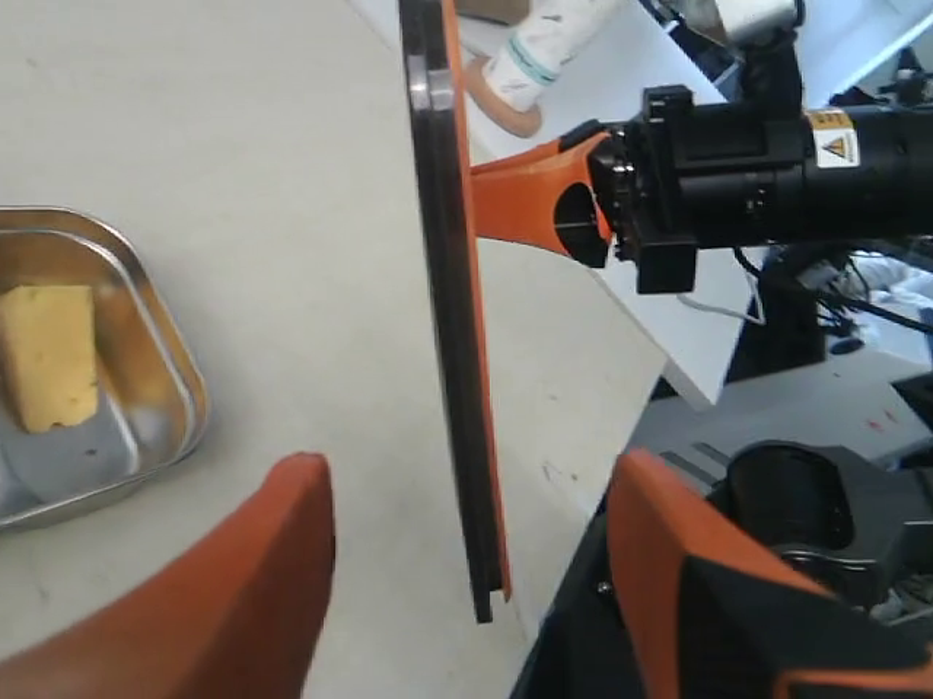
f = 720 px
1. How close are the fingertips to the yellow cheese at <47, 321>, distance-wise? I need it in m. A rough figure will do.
0.31
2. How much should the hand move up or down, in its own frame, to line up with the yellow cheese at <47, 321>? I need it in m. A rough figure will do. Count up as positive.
-0.05
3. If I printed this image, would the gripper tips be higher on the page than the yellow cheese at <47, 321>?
no
